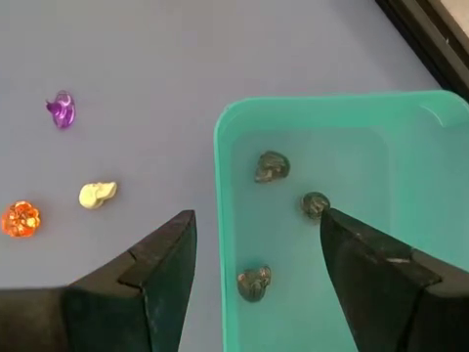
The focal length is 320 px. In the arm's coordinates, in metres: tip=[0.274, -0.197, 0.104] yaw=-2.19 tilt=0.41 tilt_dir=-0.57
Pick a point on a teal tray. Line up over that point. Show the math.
Teal tray: at (424, 127)
Where the gripper would land: (245, 211)
Error right in the image: about 0.105 m
Error up in the image: about 0.051 m
Image right, in the arm's axes = (cos(yaw), sin(yaw)) = (cos(-2.19), sin(-2.19)) = (-0.580, -0.814)
Image up, in the arm's axes = (-sin(yaw), cos(yaw)) = (0.814, -0.580)
Move = error right * image right + error up * image up = 0.105 * (-0.580, -0.814) + 0.051 * (0.814, -0.580) = (-0.019, -0.115) m
Target = tip + move = (0.274, -0.197) + (-0.019, -0.115) = (0.255, -0.312) m
Distance to move = sqrt((-0.019)^2 + (-0.115)^2) = 0.117 m
Lined up already (within 0.02 m)? 0.117 >= 0.02, so no
